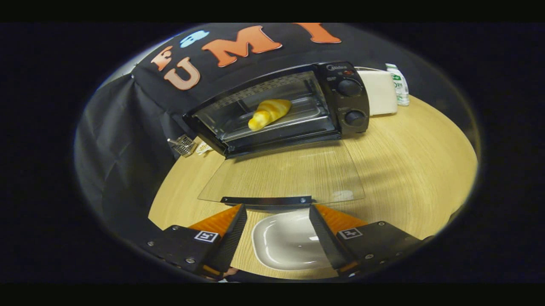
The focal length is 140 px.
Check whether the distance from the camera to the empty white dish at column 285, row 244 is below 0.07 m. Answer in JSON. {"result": false}
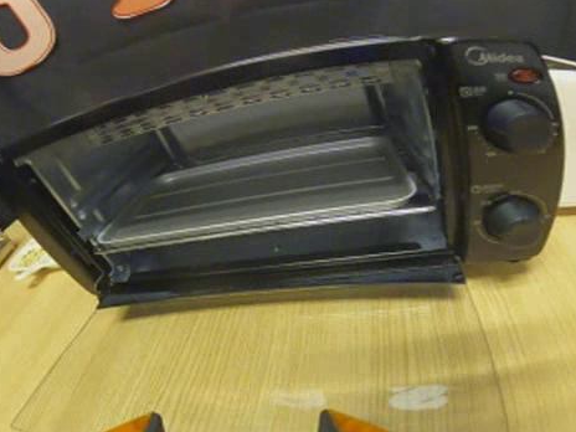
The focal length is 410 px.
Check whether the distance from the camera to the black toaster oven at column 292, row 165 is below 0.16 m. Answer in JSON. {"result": false}
